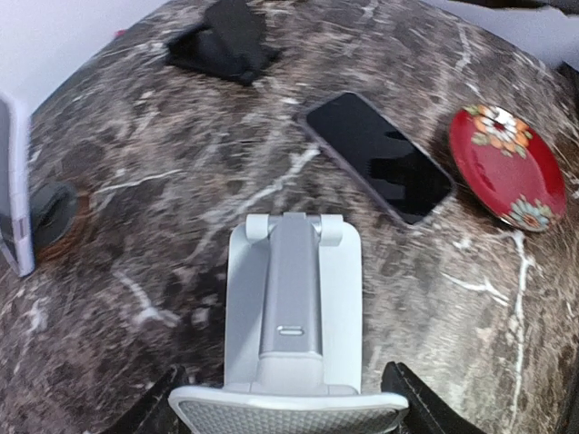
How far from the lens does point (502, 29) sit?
0.414 m

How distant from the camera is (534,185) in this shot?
0.261m

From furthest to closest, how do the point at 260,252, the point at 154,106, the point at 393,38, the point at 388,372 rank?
the point at 393,38 > the point at 154,106 > the point at 260,252 > the point at 388,372

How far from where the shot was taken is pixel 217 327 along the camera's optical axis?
8.30 inches

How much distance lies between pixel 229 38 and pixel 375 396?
0.322 meters

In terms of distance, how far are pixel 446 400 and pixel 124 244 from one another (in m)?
0.285

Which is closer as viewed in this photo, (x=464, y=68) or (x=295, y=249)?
(x=295, y=249)

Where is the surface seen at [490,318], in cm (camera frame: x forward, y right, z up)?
(21.2, 16.7, -8.3)

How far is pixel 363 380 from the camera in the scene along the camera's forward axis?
19.5 cm

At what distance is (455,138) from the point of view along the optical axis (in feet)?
0.890

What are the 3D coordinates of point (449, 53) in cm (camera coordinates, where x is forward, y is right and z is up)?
(36.5, 23.1, 23.5)

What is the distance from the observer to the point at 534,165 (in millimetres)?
272

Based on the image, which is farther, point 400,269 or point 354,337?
point 400,269

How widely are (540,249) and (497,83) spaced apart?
0.815ft

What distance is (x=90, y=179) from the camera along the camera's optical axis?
10.41 inches

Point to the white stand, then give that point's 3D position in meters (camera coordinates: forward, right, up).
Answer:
(291, 300), at (0.110, 0.001, -0.030)

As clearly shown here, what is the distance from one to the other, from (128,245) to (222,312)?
9.9cm

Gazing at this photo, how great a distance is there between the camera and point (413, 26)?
0.391 m
